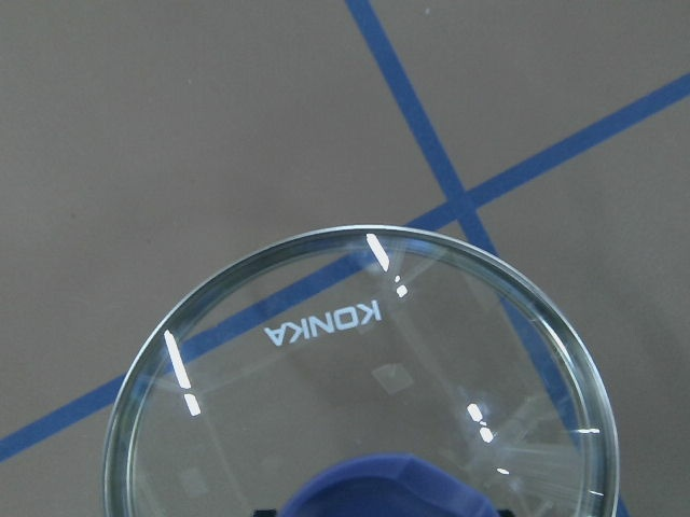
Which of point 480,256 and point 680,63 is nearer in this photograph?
point 480,256

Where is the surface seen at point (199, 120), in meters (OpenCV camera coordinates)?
(-0.067, -0.065, 0.230)

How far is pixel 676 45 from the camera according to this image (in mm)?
241

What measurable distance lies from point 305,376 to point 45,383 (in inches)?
4.92

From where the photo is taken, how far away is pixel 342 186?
0.237 m

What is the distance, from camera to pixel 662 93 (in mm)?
242

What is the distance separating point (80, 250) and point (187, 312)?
79 mm

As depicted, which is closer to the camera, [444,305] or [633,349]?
[444,305]

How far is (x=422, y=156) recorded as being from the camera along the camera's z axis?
238 mm

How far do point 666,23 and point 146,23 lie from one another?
245 mm

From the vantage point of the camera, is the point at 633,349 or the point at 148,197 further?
the point at 633,349

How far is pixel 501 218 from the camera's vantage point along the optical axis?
243mm

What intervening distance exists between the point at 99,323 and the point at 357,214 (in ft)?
0.435

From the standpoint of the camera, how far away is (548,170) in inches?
9.54

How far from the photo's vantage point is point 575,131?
241 millimetres

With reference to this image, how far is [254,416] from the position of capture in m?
0.225

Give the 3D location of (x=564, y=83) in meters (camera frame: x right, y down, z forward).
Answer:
(0.105, -0.085, 0.239)

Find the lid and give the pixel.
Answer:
(323,320)
